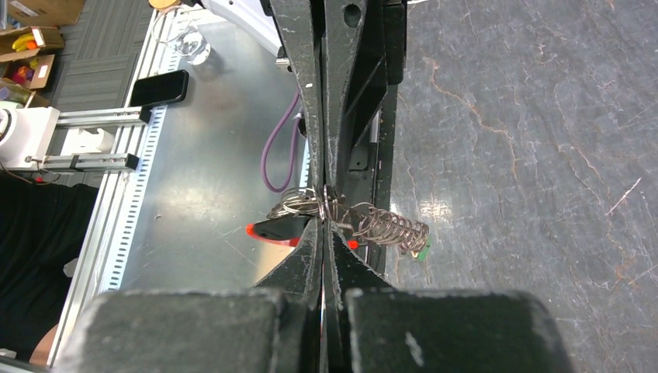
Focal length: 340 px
Q1. Looking at this photo, what's the depth of the surface at 403,142, in cm? Roughly is fine.
A1. approximately 56 cm

Q2. Now find how far the surface at 592,94 is from the surface at 311,42. I need it in cm. Roughly is fine.
A2. approximately 54 cm

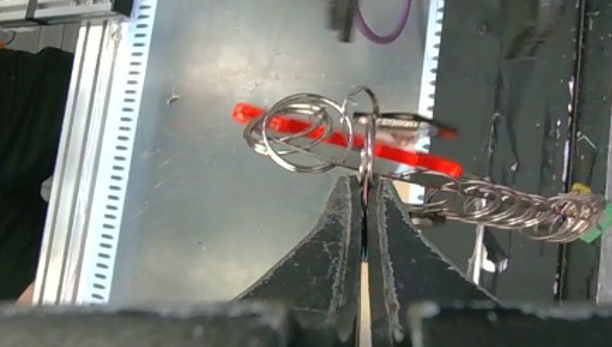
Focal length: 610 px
Q3. Looking at this photo, what's the depth of the surface at 353,291, in cm? Roughly is fine.
A3. approximately 8 cm

Q4. Now find how far the surface at 24,57 is from the surface at 353,291. I need it in cm. Roughly is fine.
A4. approximately 107 cm

